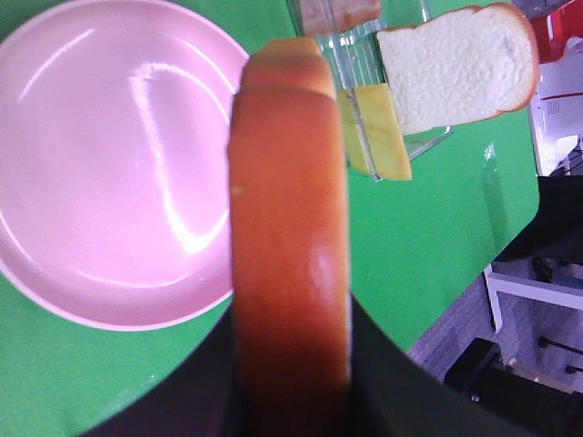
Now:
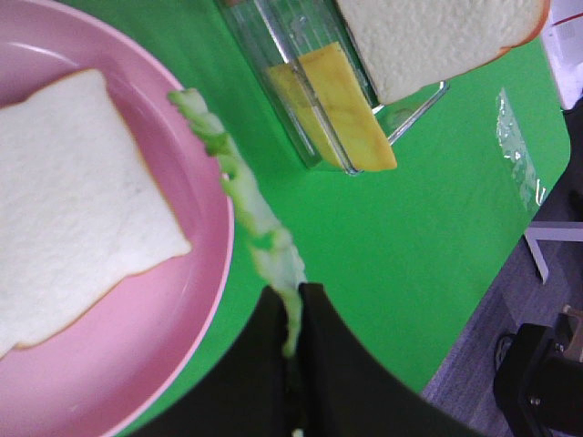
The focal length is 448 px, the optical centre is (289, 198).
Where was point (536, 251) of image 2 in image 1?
[495, 302]
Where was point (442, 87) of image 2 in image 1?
[448, 131]
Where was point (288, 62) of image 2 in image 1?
[345, 89]
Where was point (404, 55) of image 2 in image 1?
[425, 101]
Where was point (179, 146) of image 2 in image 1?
hidden
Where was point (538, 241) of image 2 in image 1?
[498, 293]
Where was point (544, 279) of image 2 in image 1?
[497, 329]
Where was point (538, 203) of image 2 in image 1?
[504, 243]
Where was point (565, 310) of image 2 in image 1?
[510, 363]
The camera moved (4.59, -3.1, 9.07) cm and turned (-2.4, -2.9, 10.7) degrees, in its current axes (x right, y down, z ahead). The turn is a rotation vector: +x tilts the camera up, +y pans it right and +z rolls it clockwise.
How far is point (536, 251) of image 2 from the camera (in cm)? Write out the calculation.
In image 1: (495, 302)
Lens distortion: small
With the camera's turn undone = (495, 302) rotated by (2.4, 2.9, -10.7) degrees = (536, 242)
Parallax in y = 242 - 251 = -9 px, too small to triangulate
Estimated depth ≈ 202.1 cm
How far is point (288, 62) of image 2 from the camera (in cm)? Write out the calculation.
In image 1: (345, 89)
Lens distortion: small
With the camera's turn undone = (345, 89) rotated by (2.4, 2.9, -10.7) degrees = (345, 57)
Parallax in x = 345 - 288 = 57 px
Pixels from centre = 345 - 289 = 56 px
Depth = (focal length · move right - pixels from centre · move ahead) / parallax = (448 · 4.59 - 56 · 9.07) / 57 = (2056.32 - 507.92) / 57 = 1548.4 / 57 = 27.2 cm
